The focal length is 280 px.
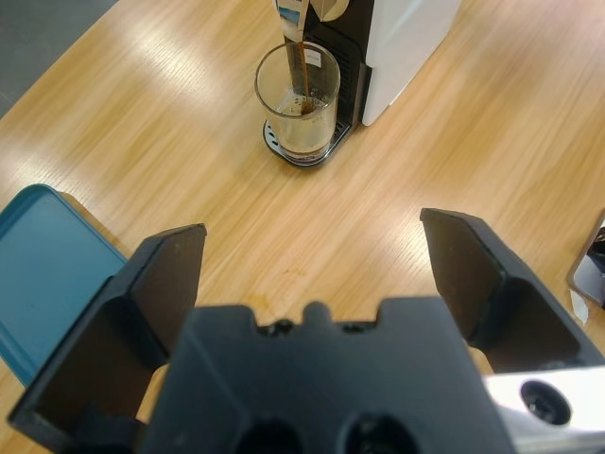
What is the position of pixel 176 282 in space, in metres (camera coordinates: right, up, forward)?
(-0.045, -0.013, 0.095)

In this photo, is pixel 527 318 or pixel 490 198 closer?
pixel 527 318

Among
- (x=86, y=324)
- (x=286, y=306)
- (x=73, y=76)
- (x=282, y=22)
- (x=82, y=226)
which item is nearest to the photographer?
(x=86, y=324)

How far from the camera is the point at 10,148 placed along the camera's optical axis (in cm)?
35.8

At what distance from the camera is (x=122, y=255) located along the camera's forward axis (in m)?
0.319

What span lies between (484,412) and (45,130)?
52.1cm

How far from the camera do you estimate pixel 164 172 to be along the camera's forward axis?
34.1cm

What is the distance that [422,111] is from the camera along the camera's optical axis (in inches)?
13.44

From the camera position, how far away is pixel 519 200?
31.5cm

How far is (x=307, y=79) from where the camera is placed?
273 mm

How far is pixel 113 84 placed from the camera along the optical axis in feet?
1.206

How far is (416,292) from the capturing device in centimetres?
30.4

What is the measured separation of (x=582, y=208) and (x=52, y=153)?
644 mm

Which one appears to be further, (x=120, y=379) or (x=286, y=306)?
(x=286, y=306)

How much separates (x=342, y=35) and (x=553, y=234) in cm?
30.0

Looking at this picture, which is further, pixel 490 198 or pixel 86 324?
pixel 490 198

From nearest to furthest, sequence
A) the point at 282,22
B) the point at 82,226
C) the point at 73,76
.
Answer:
the point at 282,22 < the point at 82,226 < the point at 73,76

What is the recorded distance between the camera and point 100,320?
2.67 inches

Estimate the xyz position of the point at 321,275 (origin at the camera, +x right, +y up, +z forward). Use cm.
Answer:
(1.4, -3.4, 31.1)

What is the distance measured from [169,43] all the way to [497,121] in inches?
17.09

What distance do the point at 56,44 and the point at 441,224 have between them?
1.998 meters

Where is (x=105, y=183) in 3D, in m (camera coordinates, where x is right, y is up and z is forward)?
(-0.249, 0.076, 0.342)

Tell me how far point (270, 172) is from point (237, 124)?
78 mm
